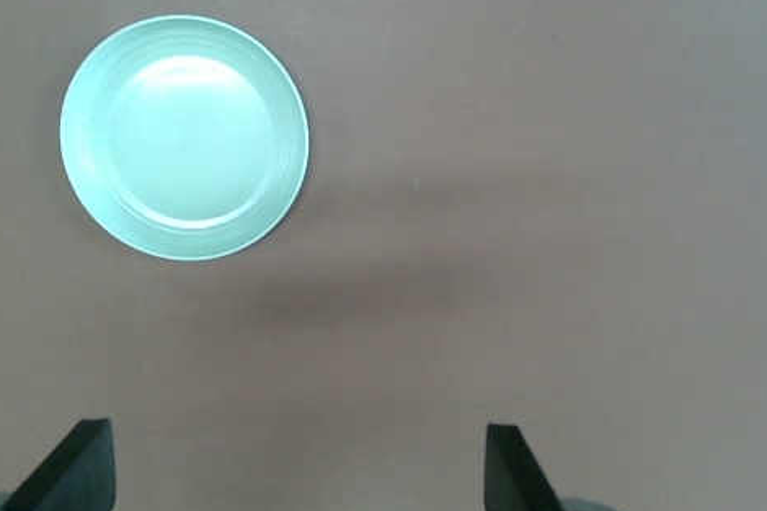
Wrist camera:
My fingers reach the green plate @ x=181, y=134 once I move 12.4 cm to the left, 7.7 cm up and 38.0 cm forward.
